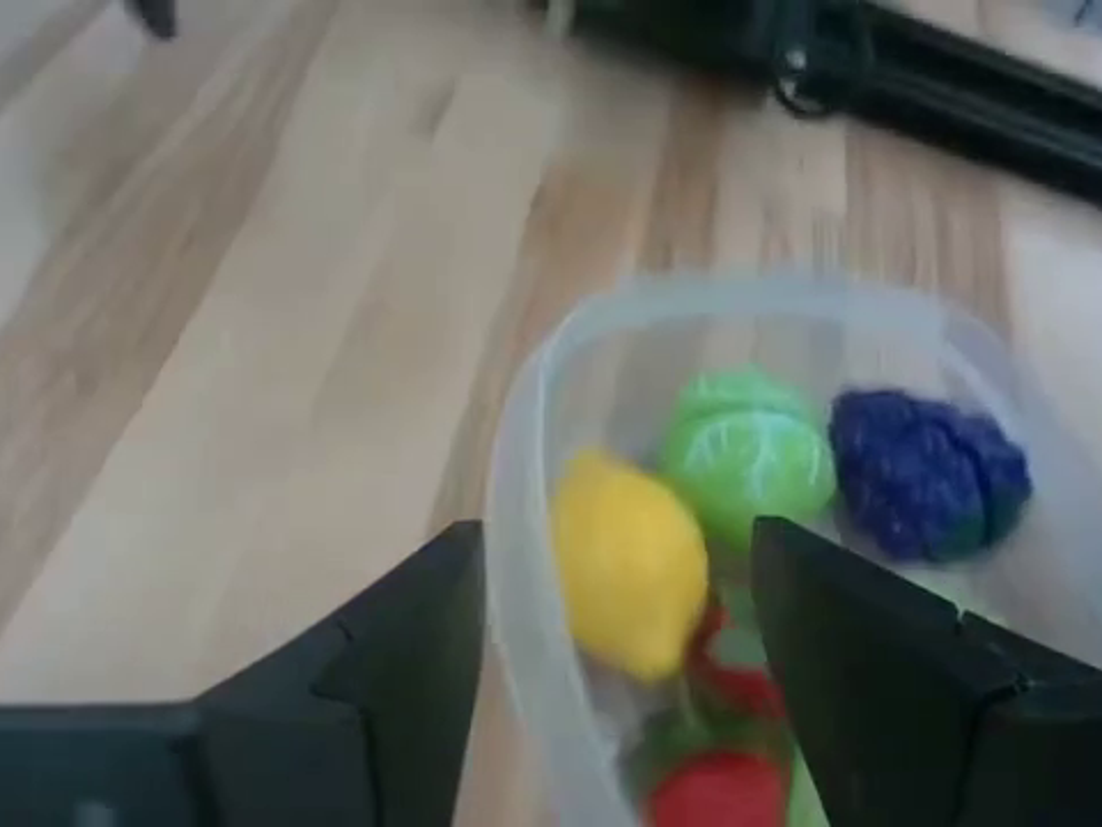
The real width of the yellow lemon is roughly 0.038 metres.
